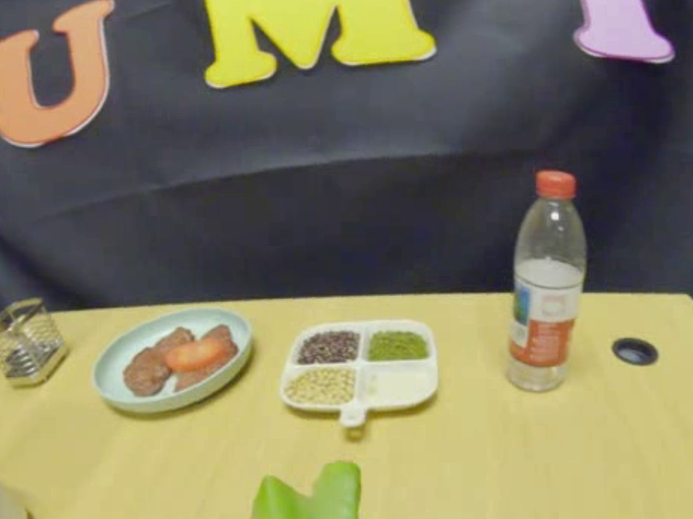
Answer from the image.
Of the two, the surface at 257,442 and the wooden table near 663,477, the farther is the surface at 257,442.
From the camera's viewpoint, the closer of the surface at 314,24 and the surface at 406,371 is the surface at 406,371.
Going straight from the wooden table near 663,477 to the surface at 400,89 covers 65.5 centimeters.
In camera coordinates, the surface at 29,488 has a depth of 36.4 centimeters.
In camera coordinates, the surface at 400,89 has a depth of 69.5 centimeters.
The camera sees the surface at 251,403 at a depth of 47.5 centimeters.
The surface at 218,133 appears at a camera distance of 75.3 centimeters.
